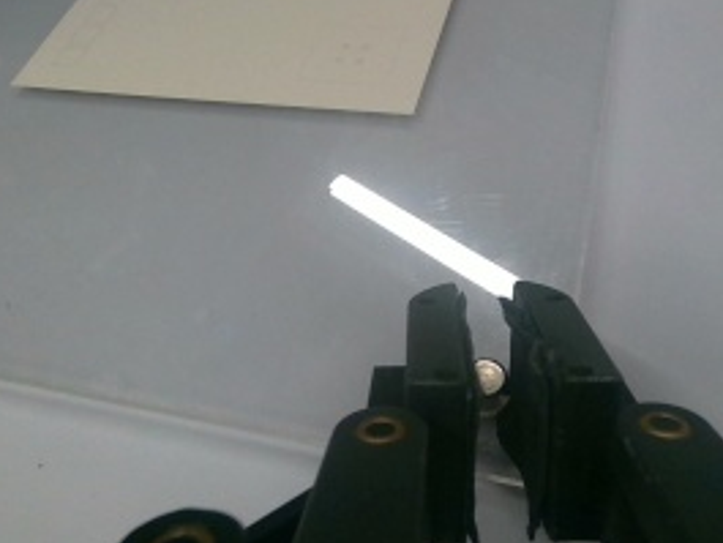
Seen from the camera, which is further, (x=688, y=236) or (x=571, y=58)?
(x=571, y=58)

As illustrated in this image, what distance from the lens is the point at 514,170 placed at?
0.15m

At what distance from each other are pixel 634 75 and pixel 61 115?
0.17m

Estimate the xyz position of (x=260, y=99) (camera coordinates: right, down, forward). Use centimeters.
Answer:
(-2.9, -5.0, 17.9)

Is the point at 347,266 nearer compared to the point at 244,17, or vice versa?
the point at 347,266

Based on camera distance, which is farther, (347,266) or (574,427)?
(347,266)

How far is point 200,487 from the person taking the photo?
0.12 m

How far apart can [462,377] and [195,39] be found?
6.64 inches

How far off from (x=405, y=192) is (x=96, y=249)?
82 mm

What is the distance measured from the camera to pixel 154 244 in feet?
0.52

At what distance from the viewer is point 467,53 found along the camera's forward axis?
0.563 ft

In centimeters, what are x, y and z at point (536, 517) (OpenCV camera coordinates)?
(2.3, 3.3, 7.5)

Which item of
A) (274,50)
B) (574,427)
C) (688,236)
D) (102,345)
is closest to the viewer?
(574,427)

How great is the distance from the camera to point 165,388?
0.449ft

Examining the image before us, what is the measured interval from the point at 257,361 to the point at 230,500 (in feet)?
0.10

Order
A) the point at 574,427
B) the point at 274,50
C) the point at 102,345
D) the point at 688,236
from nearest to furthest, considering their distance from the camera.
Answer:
the point at 574,427, the point at 688,236, the point at 102,345, the point at 274,50

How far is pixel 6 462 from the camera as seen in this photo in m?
0.14

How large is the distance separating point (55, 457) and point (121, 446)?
1.5cm

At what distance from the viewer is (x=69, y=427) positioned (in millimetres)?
137

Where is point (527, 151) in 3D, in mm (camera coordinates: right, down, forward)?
(43, -31, 148)

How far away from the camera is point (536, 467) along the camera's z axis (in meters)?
0.07

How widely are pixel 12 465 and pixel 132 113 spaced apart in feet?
0.34

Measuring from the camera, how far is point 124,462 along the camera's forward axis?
0.426ft
